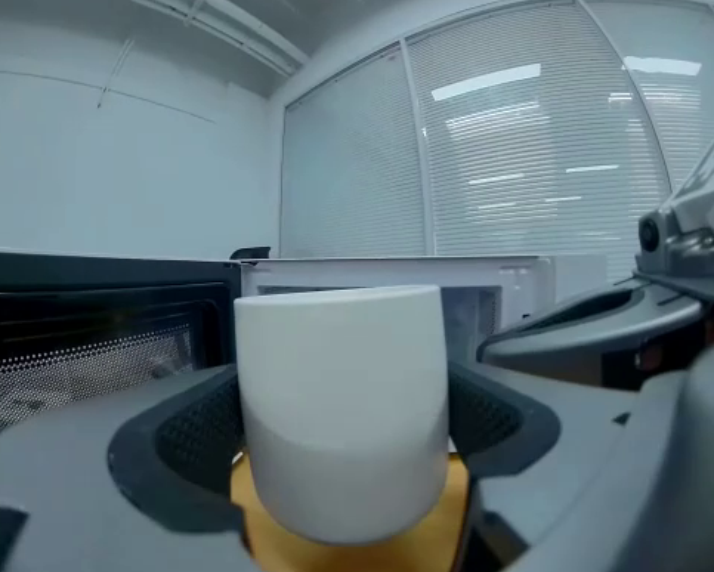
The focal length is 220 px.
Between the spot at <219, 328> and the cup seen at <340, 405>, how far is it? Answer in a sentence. Measured point to point, the cup seen at <340, 405> and the spot at <219, 328> are 0.222 metres apart.
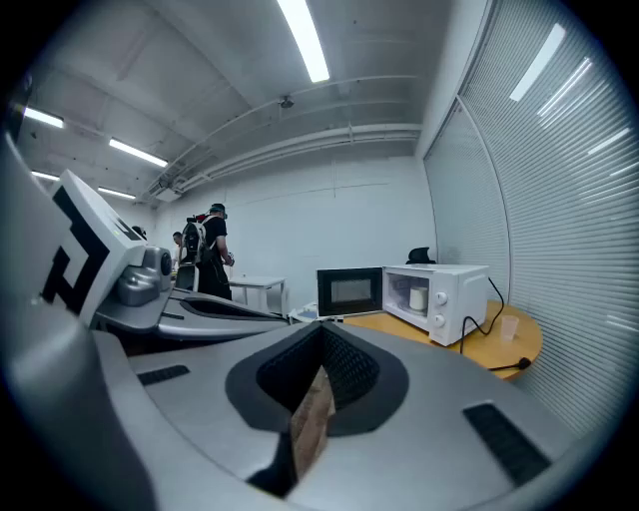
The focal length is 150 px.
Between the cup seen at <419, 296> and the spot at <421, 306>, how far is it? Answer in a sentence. Measured point to point, the spot at <421, 306> and the cup seen at <419, 296> are 0.049 metres apart.
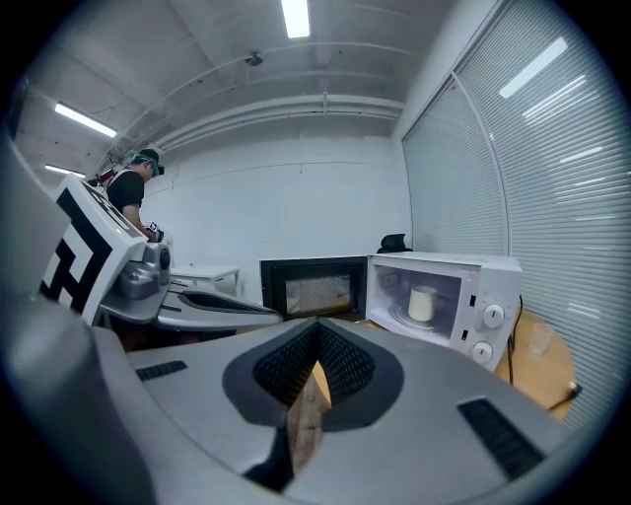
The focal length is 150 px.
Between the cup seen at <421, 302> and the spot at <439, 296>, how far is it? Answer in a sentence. Measured point to point, the spot at <439, 296> and the cup seen at <421, 302> are 0.204 metres apart.
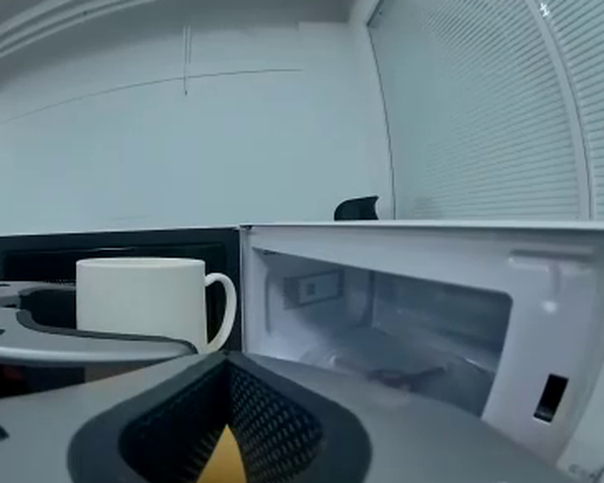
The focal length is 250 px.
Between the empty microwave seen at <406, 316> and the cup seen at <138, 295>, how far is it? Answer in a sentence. Measured point to point, the cup seen at <138, 295> and the empty microwave seen at <406, 316> are 0.462 metres apart.
